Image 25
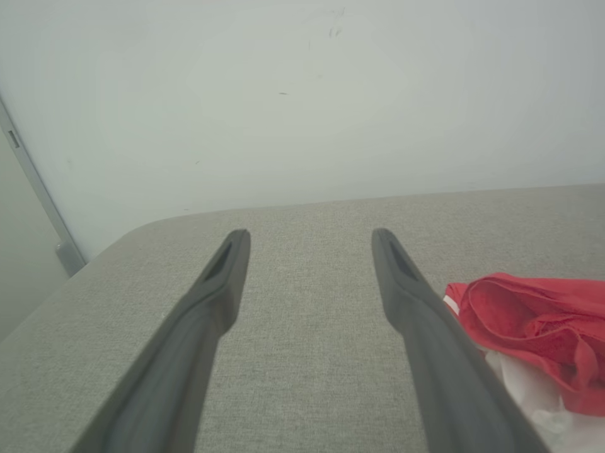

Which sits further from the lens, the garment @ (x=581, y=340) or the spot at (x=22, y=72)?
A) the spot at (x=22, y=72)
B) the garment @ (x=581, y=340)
A) the spot at (x=22, y=72)
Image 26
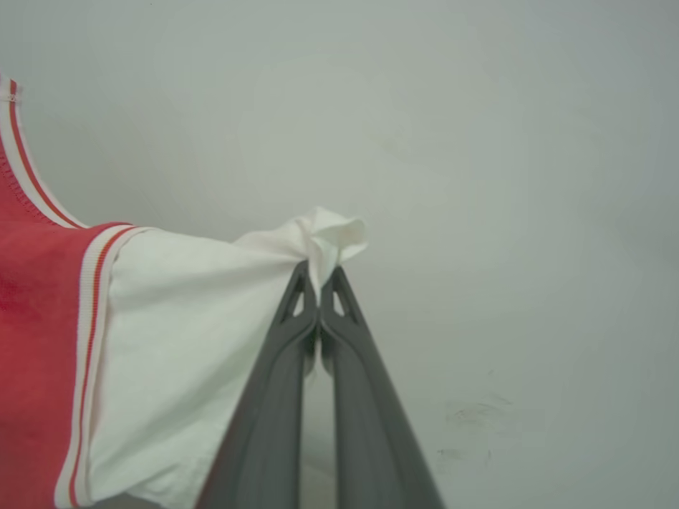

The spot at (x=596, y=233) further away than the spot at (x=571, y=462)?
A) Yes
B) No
B) No
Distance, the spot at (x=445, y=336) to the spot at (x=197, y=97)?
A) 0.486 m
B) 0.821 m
A) 0.486 m
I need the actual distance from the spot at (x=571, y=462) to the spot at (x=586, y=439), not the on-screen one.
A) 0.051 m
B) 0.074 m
A) 0.051 m
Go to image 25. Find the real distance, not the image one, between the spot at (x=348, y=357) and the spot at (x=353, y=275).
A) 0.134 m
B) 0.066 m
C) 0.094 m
C) 0.094 m
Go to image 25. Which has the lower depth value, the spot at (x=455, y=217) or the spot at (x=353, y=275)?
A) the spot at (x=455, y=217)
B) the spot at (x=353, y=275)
B) the spot at (x=353, y=275)
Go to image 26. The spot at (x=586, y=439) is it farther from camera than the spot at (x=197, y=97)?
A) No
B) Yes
B) Yes
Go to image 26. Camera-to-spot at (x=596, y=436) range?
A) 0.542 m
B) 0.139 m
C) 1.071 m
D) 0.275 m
A) 0.542 m
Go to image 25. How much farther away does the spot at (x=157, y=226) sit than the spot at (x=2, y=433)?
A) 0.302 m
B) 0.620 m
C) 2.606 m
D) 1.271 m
A) 0.302 m
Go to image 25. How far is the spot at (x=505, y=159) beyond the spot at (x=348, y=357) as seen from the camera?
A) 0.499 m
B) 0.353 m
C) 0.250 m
B) 0.353 m
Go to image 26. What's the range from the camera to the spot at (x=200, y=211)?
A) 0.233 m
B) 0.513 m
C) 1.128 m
B) 0.513 m
